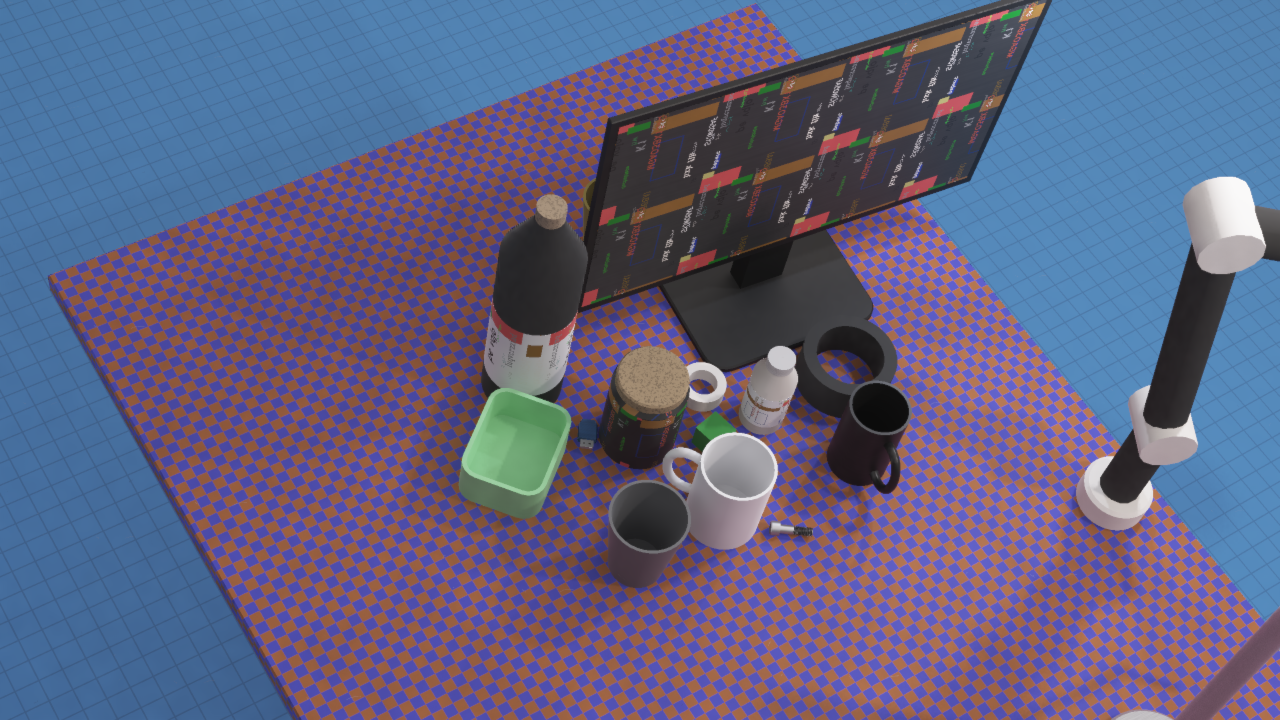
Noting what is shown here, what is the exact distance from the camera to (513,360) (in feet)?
6.687

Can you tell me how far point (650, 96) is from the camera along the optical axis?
94.29 inches

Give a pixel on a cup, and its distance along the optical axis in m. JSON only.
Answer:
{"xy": [645, 528], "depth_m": 2.041}

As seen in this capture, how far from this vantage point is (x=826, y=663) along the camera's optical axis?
201.4 centimetres

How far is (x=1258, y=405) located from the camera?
317.1 cm

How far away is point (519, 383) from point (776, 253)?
34.5cm

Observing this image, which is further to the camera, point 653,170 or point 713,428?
point 713,428

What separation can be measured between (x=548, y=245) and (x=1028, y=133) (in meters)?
1.716

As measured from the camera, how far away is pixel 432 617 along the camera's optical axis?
1.979 meters

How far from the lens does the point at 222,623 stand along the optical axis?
2.712m

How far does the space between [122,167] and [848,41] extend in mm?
1261

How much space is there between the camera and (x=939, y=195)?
331.5cm

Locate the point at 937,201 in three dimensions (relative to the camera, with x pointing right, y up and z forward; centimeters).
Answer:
(49.7, 26.5, 330.7)

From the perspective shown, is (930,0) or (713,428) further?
(930,0)

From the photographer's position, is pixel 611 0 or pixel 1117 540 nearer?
pixel 1117 540

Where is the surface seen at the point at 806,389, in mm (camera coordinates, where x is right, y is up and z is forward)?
(183, -32, 2174)

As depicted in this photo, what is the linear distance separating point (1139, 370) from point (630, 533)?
4.586 feet

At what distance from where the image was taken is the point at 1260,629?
1.745 m
